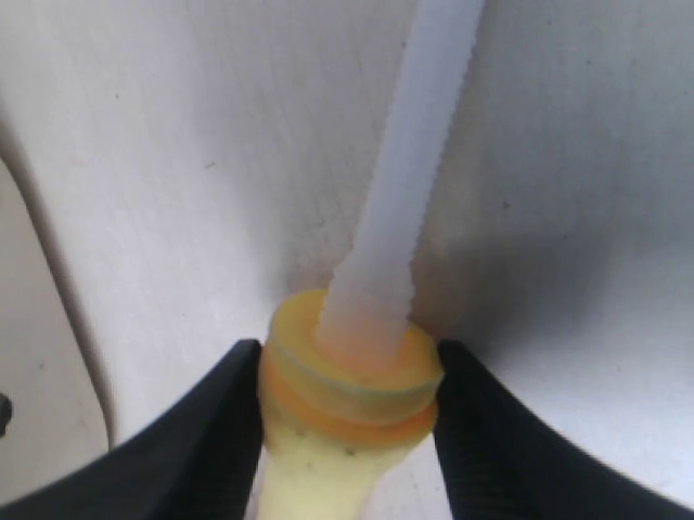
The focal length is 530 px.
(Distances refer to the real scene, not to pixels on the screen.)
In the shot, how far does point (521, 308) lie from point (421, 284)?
22 mm

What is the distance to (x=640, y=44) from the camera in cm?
9.7

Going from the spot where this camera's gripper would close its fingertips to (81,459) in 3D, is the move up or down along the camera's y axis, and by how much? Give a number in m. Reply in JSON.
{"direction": "down", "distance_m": 0.038}

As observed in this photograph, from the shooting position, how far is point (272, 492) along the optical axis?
119 mm

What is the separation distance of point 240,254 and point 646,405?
0.101 meters

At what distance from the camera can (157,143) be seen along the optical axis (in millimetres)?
148

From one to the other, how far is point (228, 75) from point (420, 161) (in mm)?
54

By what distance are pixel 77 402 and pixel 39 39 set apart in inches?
4.32

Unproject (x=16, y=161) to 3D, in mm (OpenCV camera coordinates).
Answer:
(-104, -23, 170)

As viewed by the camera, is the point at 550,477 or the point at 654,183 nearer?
the point at 550,477

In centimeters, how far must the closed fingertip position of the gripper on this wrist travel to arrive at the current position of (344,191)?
4.3

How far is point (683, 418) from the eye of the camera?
108 millimetres

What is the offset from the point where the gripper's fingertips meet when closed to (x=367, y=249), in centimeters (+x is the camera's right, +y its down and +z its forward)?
(0.3, -2.8, 0.6)

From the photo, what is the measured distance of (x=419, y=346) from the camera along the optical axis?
111 millimetres

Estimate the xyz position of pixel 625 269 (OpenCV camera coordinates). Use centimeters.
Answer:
(5.5, 0.7, 10.7)

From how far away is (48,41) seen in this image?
0.156 meters

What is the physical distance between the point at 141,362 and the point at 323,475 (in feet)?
0.295

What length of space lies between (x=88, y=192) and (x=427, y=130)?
107 millimetres

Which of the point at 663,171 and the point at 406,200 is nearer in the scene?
the point at 663,171

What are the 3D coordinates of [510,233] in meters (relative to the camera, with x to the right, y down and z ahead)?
(0.035, 0.000, 0.114)

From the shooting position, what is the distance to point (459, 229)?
118mm

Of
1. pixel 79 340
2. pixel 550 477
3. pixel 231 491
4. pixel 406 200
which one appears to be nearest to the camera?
pixel 550 477

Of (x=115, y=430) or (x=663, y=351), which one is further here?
(x=115, y=430)

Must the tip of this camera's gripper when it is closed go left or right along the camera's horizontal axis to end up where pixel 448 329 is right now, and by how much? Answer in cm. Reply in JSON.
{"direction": "right", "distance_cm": 2.2}

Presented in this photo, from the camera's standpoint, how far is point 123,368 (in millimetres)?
174

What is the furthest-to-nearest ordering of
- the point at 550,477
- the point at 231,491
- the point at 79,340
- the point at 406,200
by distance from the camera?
the point at 79,340 → the point at 406,200 → the point at 231,491 → the point at 550,477

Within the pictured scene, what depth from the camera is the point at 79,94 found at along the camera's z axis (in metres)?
0.156
